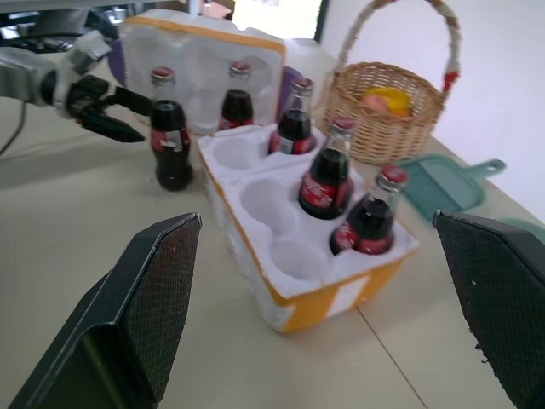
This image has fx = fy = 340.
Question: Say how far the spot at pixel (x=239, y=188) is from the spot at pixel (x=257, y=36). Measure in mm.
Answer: 253

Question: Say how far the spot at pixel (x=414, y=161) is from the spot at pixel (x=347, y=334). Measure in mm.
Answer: 379

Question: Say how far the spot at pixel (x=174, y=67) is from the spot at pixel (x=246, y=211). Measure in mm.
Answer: 290

